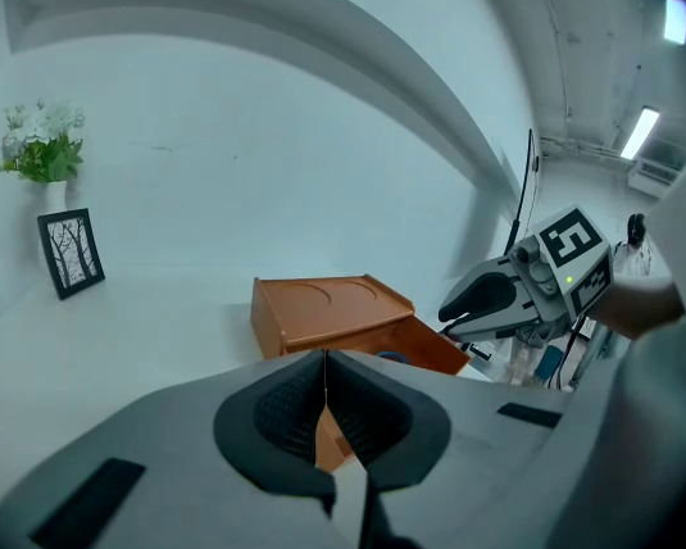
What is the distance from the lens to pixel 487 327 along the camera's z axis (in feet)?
0.606

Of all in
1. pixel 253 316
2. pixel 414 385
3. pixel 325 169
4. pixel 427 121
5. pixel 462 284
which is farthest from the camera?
pixel 427 121

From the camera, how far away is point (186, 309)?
1.121 feet

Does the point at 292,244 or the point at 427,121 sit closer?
the point at 292,244

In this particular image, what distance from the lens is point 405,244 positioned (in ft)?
3.375

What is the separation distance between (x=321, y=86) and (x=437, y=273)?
1.376 meters

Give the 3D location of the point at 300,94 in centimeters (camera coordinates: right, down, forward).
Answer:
(-12.1, -55.7, 44.6)

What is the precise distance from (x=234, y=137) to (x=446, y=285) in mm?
1781

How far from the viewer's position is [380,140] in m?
0.679

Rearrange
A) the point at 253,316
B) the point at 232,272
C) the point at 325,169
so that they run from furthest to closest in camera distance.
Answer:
the point at 325,169
the point at 232,272
the point at 253,316

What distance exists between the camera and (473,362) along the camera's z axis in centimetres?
160.2

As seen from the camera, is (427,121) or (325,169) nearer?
(325,169)

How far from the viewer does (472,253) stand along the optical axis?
5.671ft

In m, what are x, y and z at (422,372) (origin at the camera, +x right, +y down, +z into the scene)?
(0.036, 0.045, 0.082)

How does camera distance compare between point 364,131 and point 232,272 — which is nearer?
point 232,272

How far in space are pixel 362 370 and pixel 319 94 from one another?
2.439 ft

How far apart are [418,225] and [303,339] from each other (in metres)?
0.981

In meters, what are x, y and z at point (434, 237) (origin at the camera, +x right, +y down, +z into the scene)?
(0.589, -0.228, 1.184)

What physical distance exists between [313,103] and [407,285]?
1.065m

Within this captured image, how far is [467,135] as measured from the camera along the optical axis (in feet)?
2.953

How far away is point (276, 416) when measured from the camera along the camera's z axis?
0.218 feet

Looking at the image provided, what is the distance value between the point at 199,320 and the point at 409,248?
102.0cm

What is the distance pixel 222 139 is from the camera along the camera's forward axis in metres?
0.390
